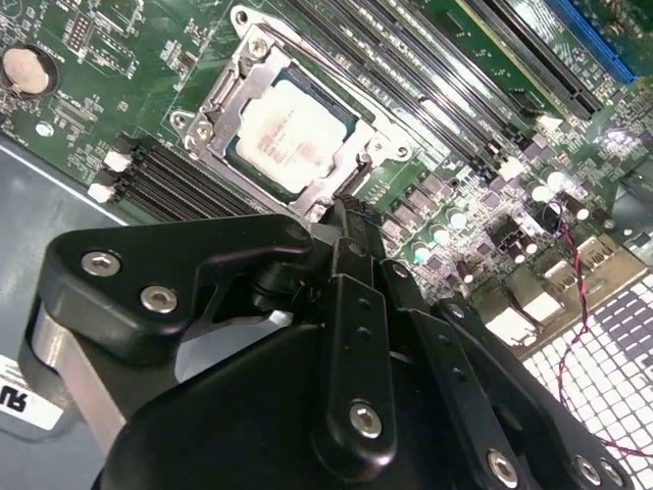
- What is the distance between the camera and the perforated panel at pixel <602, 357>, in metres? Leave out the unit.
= 0.180
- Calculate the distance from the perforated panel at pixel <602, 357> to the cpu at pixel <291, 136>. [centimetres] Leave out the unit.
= 17.3
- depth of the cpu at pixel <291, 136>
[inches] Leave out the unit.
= 7.4
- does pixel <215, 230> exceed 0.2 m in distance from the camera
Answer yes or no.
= no
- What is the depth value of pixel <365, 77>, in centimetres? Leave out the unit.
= 18.1
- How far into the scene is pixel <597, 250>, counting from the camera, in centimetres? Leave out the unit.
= 20.4
